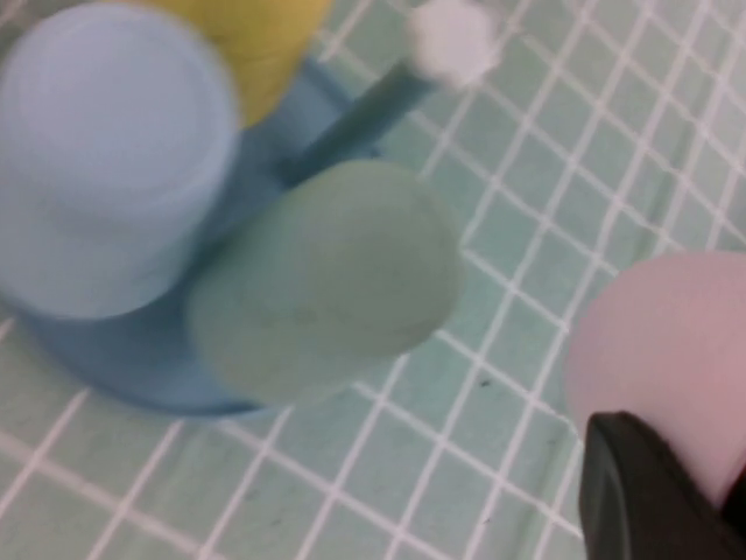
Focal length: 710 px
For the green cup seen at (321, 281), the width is 2.2 in.
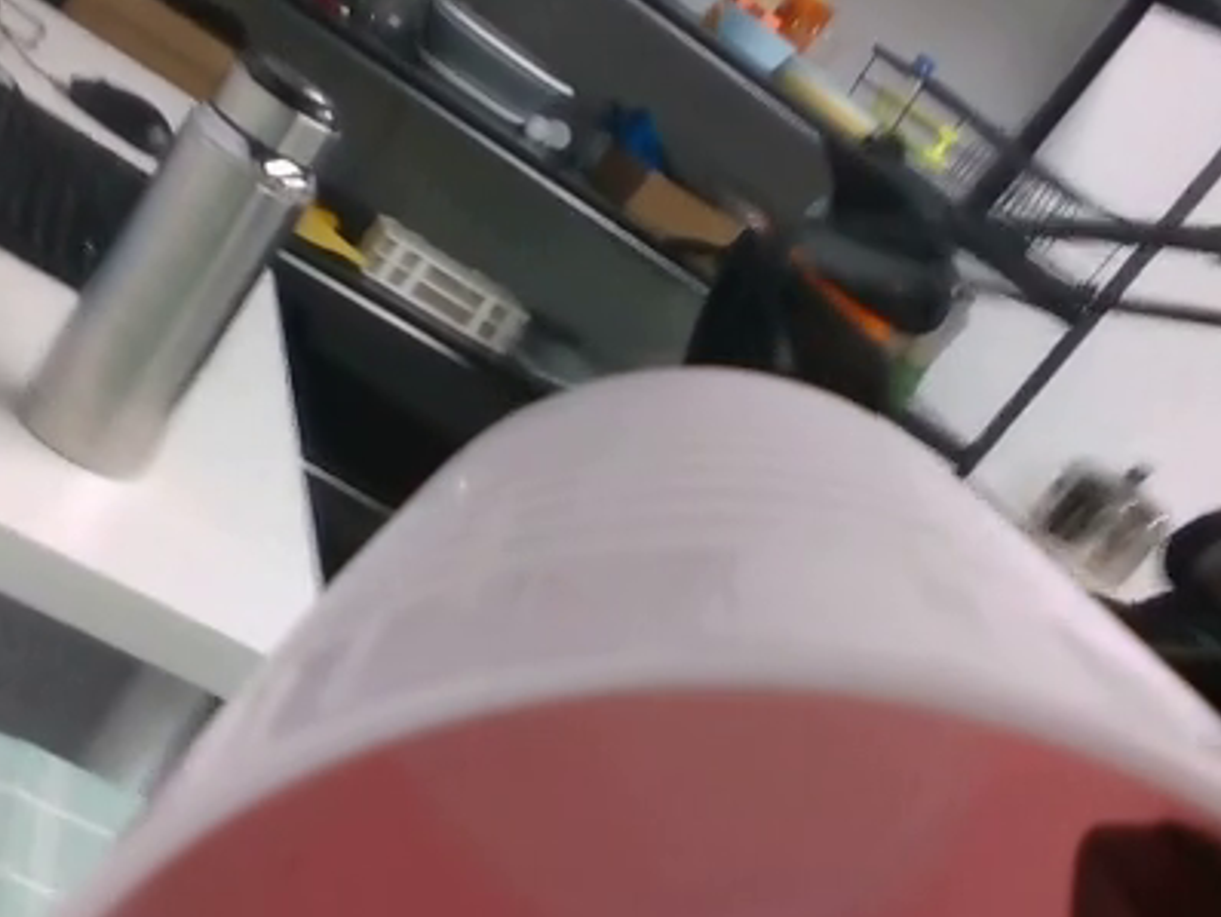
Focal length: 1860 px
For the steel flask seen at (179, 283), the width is 2.9 in.
